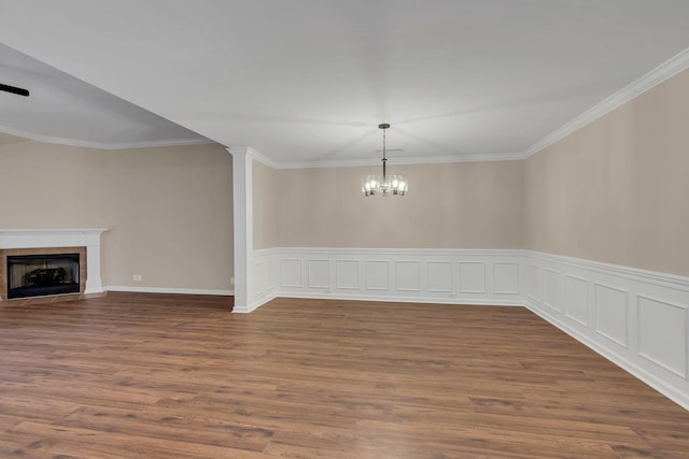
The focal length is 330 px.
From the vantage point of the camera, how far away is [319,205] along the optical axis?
249 inches

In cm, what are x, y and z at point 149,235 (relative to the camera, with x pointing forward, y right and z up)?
(651, -391, -13)

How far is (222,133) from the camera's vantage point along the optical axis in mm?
4449

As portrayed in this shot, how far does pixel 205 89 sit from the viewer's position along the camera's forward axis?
3016 mm

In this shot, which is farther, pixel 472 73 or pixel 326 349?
pixel 326 349

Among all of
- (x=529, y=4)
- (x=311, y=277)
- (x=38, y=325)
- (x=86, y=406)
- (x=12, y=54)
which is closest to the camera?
(x=529, y=4)

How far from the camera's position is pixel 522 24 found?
6.77 feet

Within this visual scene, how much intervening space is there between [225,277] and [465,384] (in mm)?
4883

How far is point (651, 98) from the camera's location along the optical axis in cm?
280

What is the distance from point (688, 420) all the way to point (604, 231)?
1.80 m

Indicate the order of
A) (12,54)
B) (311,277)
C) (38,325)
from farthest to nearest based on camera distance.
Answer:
(311,277)
(38,325)
(12,54)

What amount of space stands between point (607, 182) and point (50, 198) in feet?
28.2

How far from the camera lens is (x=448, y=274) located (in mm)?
5848

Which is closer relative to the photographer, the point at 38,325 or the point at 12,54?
the point at 12,54

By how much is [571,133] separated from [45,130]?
8.13 m

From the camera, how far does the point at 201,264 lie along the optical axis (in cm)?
638

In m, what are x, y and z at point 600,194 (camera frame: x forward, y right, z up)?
(3.51, 2.76, 0.38)

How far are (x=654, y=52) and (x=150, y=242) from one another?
7.57m

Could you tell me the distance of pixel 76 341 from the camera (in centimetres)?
389

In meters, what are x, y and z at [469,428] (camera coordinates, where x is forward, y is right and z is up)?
(2.18, 0.84, -1.33)

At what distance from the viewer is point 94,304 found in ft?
18.6

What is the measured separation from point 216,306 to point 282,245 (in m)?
1.67

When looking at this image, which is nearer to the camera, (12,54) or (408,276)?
(12,54)
